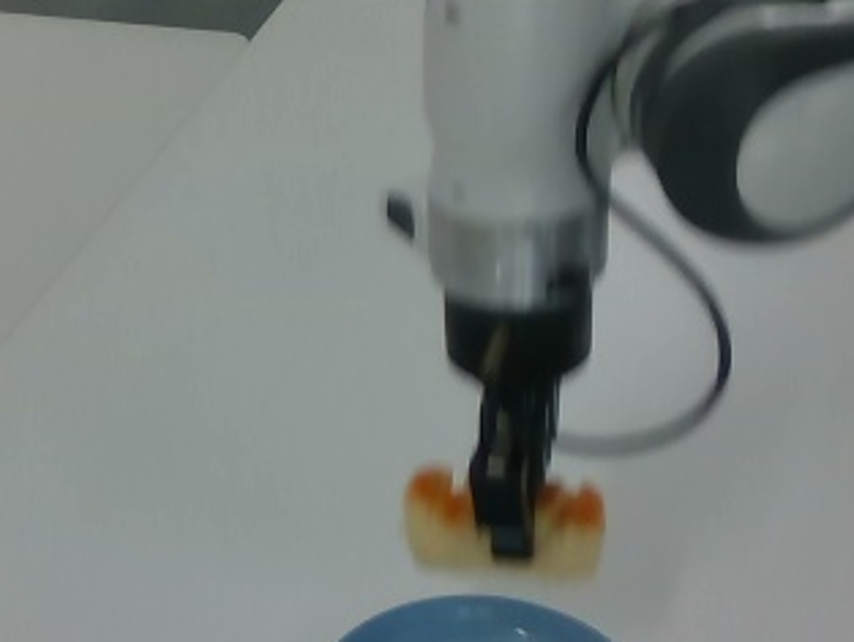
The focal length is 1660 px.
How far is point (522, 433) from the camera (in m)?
0.845
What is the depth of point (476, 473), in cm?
83.6
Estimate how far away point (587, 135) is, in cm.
76.1
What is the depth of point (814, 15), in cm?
68.3
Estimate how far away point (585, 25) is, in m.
0.728
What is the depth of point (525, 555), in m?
0.910
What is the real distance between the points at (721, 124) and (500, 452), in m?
0.224
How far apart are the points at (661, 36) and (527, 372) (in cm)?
18.1
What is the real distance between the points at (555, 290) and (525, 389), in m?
0.060
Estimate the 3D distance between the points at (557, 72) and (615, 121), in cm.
6.0
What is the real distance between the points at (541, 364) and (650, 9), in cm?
18.0
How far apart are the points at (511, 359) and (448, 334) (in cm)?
3.8
